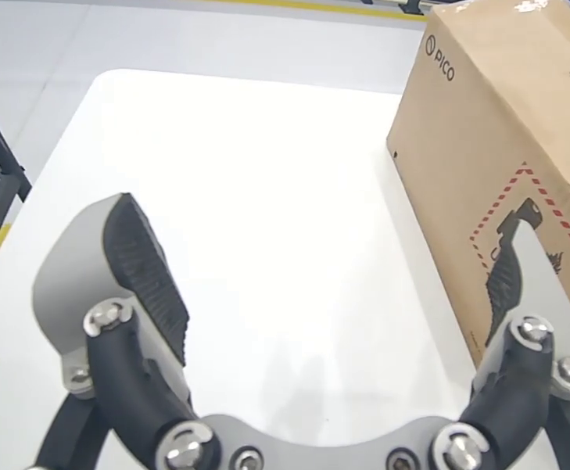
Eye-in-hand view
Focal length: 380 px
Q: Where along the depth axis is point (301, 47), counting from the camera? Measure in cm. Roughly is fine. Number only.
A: 177
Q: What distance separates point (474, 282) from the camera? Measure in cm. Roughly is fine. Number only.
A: 29
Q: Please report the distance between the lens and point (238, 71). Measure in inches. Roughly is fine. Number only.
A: 62
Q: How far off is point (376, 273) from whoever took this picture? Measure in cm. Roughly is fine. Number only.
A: 34
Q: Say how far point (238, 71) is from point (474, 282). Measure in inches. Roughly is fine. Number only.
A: 60
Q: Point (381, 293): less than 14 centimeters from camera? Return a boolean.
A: false
